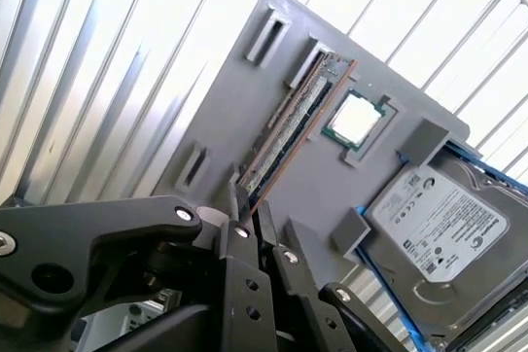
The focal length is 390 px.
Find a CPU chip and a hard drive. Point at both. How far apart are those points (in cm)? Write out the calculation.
CPU chip: pixel (357, 122), depth ~ 29.7 cm
Hard drive: pixel (440, 232), depth ~ 26.0 cm
Difference across the image ~ 9.6 cm
Depth difference = 29.7 - 26.0 = 3.7 cm
Total distance = sqrt(difference across the image**2 + depth difference**2) = sqrt(9.6**2 + 3.7**2) = 10.3 cm
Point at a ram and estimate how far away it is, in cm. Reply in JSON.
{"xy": [295, 125], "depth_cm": 14.4}
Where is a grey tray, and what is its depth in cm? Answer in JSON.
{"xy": [228, 105], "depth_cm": 29.7}
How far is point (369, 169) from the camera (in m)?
0.328
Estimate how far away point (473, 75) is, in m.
0.301
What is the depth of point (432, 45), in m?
0.289
